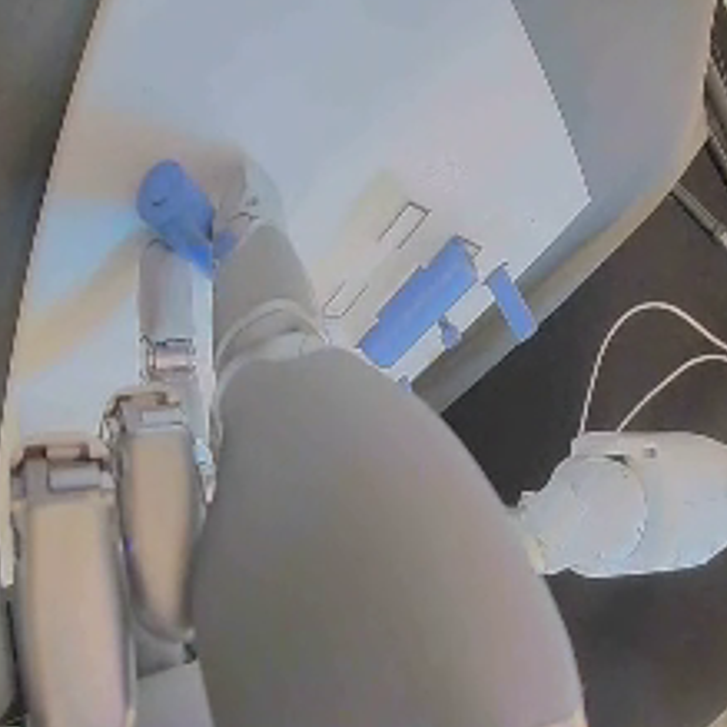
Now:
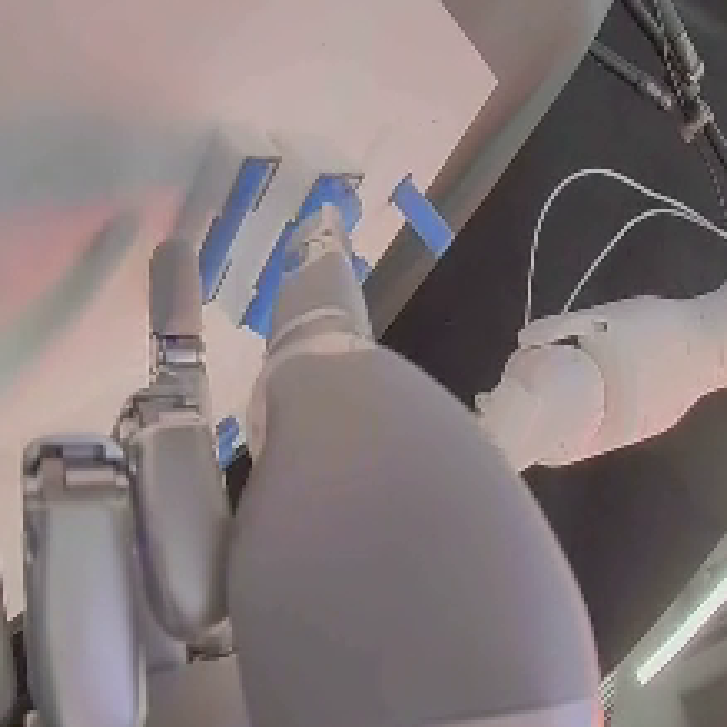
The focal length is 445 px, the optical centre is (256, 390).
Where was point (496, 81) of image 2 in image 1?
[589, 197]
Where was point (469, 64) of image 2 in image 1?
[570, 175]
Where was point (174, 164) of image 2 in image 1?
[351, 187]
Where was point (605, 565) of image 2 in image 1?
[615, 698]
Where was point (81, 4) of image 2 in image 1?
[340, 40]
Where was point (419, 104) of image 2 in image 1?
[527, 200]
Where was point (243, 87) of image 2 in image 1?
[415, 145]
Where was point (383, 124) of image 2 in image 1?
[497, 209]
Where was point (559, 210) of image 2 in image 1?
[625, 335]
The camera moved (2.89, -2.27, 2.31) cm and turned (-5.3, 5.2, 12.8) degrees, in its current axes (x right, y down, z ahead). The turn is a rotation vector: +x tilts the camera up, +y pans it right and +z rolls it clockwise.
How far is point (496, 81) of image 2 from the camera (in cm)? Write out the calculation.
Match in image 1: (589, 197)
Lens distortion: too large to triangulate
Estimated depth ~ 27.6 cm
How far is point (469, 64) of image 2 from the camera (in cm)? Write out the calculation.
Match in image 1: (570, 175)
Lens distortion: too large to triangulate
Estimated depth ~ 21.9 cm
